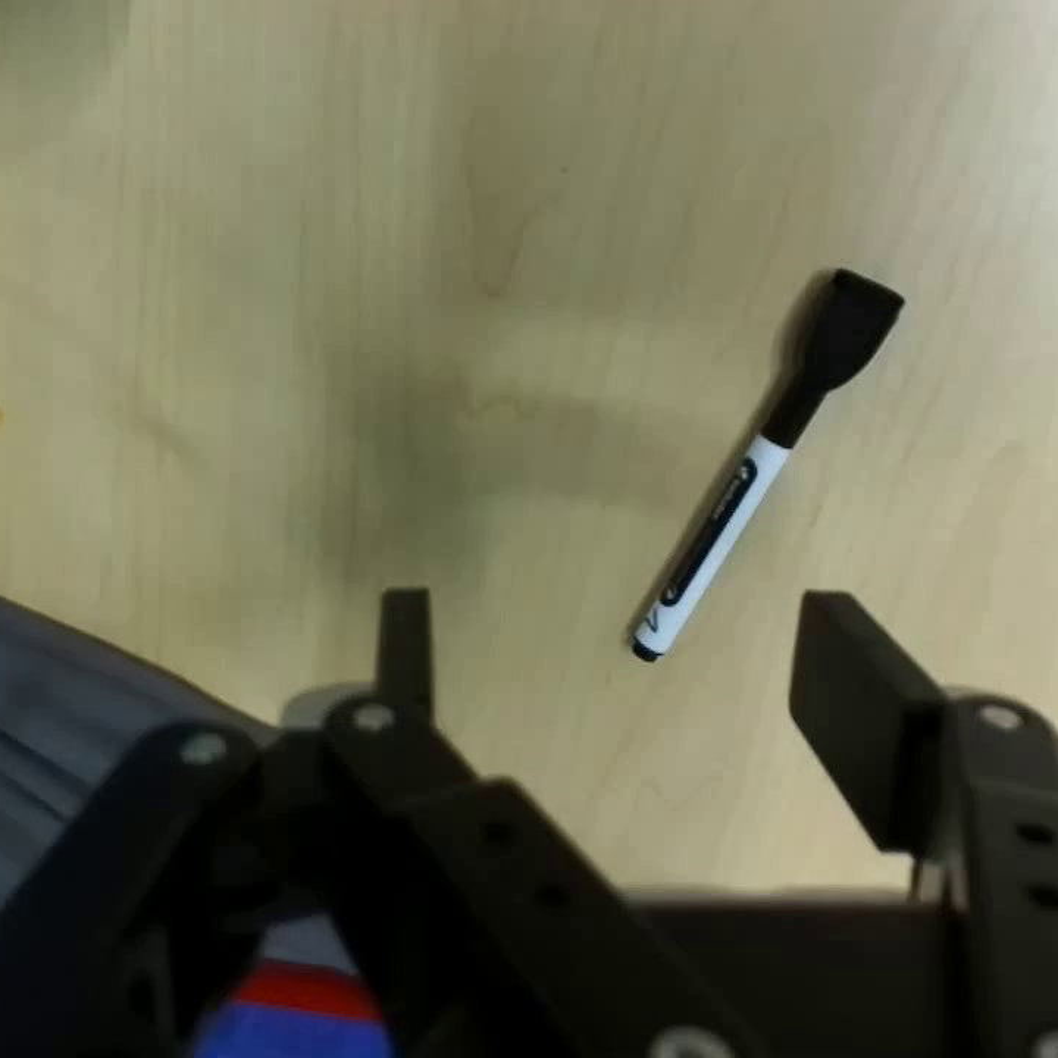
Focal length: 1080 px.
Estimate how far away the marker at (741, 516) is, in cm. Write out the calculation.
True span ≈ 12.4 cm
Edges: (665, 653), (873, 281)
Span in the image = √((873 - 665)² + (653 - 281)²) = 426 px
Distance from the camera = focal length · true span / span in the image = 1080 · 12.4 / 426 = 31.4 cm
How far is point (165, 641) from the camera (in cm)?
38.9
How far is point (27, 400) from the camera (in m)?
0.37
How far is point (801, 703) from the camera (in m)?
0.16
